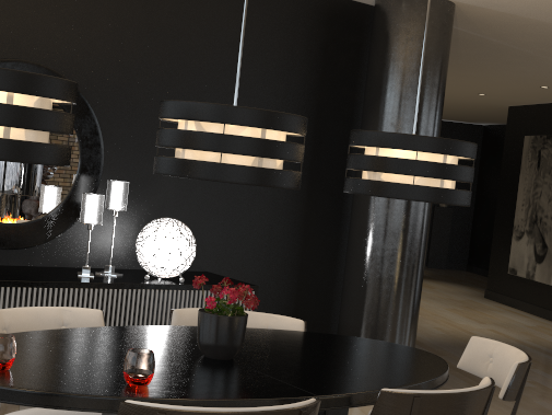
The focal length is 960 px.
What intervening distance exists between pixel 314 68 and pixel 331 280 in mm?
1528

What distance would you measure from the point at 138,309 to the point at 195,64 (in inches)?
66.1

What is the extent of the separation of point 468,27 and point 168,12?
259 centimetres

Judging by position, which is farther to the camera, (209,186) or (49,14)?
(209,186)

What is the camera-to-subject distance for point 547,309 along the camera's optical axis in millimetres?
11938

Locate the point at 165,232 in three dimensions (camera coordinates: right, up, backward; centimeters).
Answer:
(-63, -14, -556)

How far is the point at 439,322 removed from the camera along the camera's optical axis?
10.6 meters

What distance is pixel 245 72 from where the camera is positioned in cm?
640

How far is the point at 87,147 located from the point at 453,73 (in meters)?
5.76

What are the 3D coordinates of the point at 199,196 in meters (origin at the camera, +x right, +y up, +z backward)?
(-0.49, 0.07, -6.28)

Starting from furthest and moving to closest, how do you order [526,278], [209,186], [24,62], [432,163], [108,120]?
[526,278] → [209,186] → [108,120] → [24,62] → [432,163]

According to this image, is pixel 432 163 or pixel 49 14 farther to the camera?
pixel 49 14

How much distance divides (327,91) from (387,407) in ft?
12.9

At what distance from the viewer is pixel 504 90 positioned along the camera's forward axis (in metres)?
11.6

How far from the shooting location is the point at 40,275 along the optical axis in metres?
5.32

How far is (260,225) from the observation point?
6584mm

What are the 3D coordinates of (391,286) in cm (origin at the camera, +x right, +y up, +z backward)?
(78, -53, -645)

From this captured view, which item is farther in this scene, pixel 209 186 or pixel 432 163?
pixel 209 186

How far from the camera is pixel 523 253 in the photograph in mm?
12617

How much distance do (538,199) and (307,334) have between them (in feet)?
28.7

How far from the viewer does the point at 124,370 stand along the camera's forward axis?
9.82 ft

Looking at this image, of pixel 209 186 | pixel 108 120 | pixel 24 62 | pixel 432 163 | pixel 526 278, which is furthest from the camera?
pixel 526 278

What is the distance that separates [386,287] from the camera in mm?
6455
